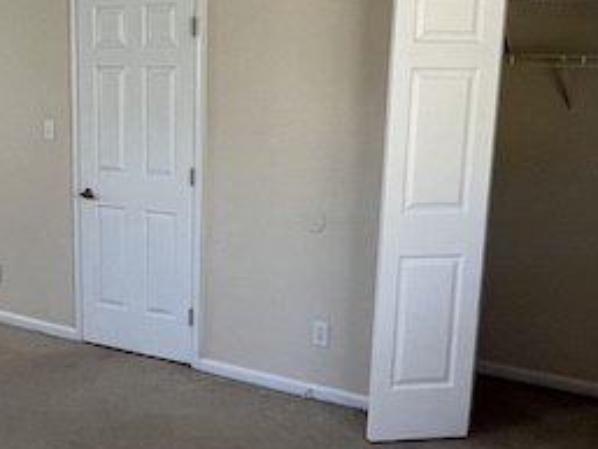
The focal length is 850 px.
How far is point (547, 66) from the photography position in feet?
14.7

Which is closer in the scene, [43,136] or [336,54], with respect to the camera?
[336,54]

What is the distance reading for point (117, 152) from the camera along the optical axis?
465 cm

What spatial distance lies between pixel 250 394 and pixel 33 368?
1200mm

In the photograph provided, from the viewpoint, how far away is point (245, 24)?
418 cm

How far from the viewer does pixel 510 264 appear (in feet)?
15.4

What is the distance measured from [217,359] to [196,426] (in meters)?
0.73

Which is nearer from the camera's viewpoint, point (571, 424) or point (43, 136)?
point (571, 424)

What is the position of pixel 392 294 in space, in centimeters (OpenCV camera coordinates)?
(38, 30, 370)

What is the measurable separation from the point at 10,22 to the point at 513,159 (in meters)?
2.94

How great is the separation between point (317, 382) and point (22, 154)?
227 centimetres

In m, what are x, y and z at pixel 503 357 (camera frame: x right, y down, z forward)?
(1.06, 0.71, 4.74)

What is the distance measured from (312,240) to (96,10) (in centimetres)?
176

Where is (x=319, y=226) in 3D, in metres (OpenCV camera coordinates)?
(0.09, 0.01, 4.16)

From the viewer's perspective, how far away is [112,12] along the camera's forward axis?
4526mm

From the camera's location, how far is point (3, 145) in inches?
199

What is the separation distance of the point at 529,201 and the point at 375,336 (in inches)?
52.6

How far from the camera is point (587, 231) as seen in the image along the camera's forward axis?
4.48m

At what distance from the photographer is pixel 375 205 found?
4.05 m

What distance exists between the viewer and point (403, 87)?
352 cm
